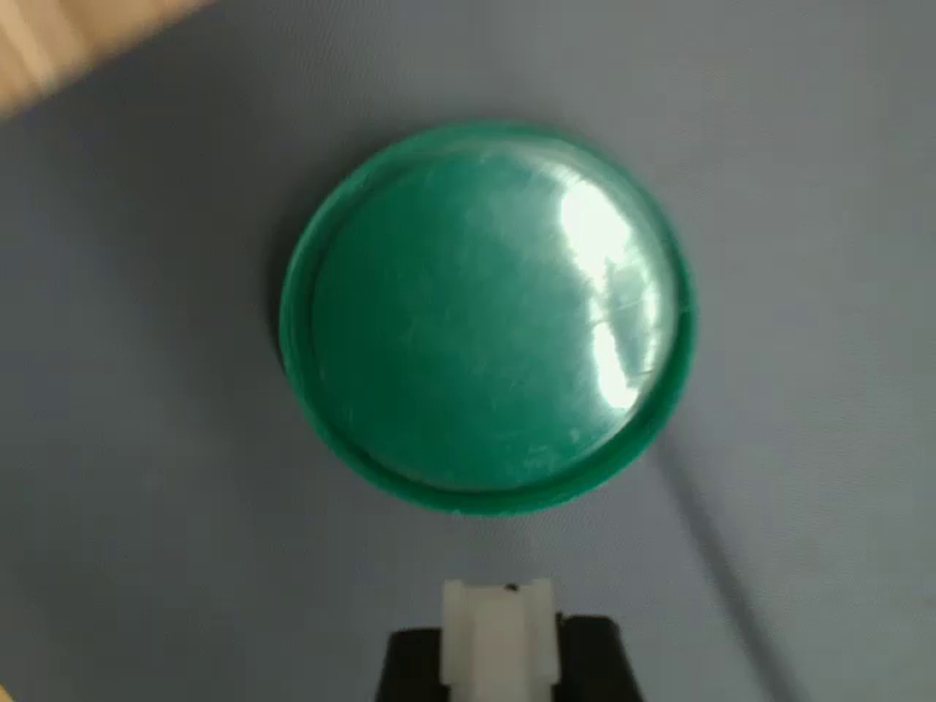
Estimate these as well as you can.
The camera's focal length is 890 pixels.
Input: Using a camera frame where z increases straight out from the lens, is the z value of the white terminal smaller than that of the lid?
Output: yes
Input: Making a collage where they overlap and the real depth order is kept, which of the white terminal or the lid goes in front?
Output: the white terminal
